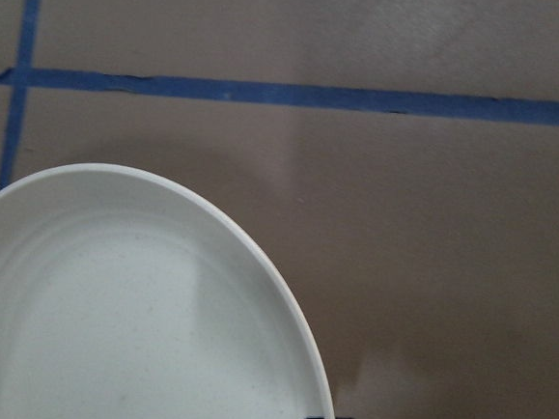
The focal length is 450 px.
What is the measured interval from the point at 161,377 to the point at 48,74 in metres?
0.162

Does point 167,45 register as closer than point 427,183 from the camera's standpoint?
No

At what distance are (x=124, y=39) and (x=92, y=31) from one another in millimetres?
19

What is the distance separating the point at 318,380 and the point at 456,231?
84 mm

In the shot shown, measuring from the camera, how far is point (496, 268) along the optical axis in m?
0.184

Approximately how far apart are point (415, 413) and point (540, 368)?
5.4 cm

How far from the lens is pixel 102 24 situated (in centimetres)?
22.7

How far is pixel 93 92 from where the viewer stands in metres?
0.227

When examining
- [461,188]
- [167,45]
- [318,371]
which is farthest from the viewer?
[167,45]

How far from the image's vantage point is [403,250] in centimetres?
19.2

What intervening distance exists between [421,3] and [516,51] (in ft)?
0.150

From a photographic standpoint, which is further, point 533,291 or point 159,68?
point 159,68

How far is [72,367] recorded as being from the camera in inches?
8.34

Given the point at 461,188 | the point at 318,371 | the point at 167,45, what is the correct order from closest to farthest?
the point at 318,371 < the point at 461,188 < the point at 167,45

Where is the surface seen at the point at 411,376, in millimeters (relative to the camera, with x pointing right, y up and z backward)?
(56, -71, -189)

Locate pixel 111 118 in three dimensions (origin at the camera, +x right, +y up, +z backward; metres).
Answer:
(-0.084, 0.045, -0.224)

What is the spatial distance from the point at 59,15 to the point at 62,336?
0.532 feet

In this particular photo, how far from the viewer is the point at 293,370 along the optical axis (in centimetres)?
17.7

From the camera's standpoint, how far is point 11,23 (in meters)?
0.239

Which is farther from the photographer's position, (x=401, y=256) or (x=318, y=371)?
(x=401, y=256)

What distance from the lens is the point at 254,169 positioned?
20.7cm

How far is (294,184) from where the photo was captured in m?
0.203

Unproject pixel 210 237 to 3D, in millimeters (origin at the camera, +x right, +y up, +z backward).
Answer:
(-29, -12, -187)
